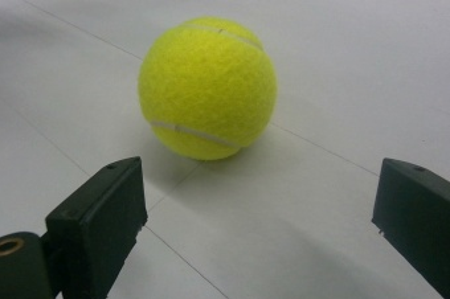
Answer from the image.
I'd like the distance from the camera to the yellow-green tennis ball near (x=207, y=85). Reply in plain English. -> Estimated at 4.4 in.
Confirm or deny: the yellow-green tennis ball near (x=207, y=85) is wider than 1.1 in. -> yes
